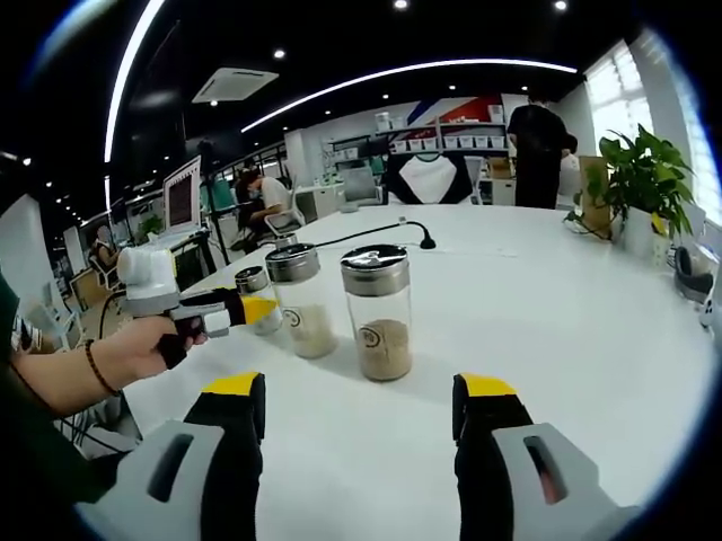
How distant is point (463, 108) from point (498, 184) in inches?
116.68

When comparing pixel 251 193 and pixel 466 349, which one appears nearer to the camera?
pixel 466 349

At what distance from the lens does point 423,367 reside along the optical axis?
0.219 metres

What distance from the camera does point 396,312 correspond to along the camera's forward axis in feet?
0.594

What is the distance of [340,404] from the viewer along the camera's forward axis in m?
0.193

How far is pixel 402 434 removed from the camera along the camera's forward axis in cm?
15.5

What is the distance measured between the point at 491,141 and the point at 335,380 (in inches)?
195.79

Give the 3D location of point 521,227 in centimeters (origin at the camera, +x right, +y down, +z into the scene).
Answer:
(49.0, -13.0, 58.5)

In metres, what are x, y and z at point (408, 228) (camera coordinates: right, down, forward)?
(0.150, -0.125, 0.689)

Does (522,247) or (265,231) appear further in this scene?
(265,231)

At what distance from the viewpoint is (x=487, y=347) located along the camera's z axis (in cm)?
22.3

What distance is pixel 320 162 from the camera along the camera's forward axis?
18.765ft

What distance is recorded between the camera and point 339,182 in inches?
152.87

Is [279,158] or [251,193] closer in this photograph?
[251,193]

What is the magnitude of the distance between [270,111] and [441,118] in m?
3.570

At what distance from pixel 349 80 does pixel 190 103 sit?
8.334 ft

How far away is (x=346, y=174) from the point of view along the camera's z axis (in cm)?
329.8

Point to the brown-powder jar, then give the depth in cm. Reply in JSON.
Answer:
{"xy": [378, 312], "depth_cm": 17.8}
